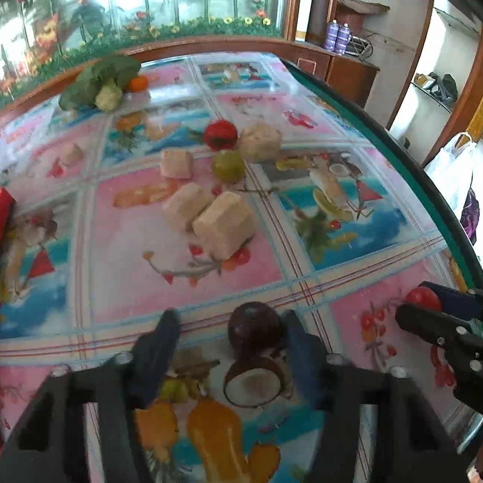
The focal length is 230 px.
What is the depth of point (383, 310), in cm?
12.6
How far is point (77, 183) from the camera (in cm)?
17.3
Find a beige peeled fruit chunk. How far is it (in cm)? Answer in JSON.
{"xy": [260, 141], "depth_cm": 16.8}
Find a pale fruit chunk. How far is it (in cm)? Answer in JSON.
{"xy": [227, 223], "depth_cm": 12.8}
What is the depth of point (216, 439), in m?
0.09
